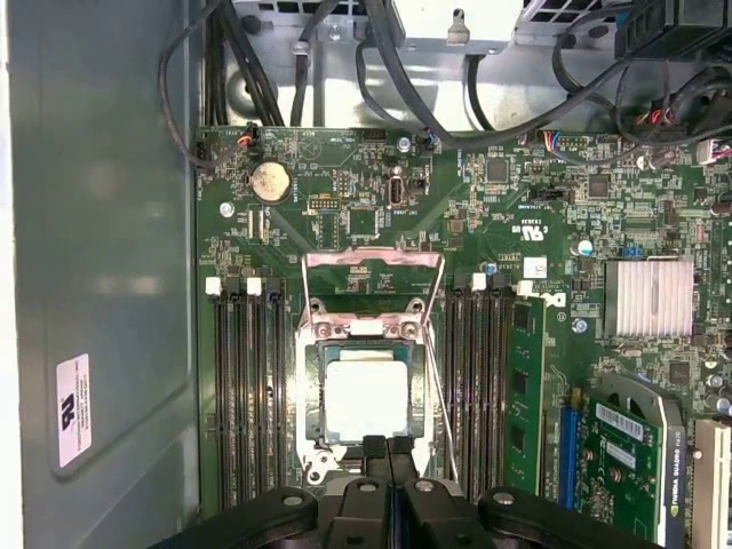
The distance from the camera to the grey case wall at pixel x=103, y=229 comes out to 15.0 cm.
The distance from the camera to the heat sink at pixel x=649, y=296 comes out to 24.6 cm.
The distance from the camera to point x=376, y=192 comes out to 24.5 cm.
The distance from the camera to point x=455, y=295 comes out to 23.7 cm.
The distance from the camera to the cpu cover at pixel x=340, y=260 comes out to 23.9 cm.
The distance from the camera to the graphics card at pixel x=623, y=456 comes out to 20.6 cm.
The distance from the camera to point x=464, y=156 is 24.7 cm.
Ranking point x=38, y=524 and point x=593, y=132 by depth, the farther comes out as point x=593, y=132.
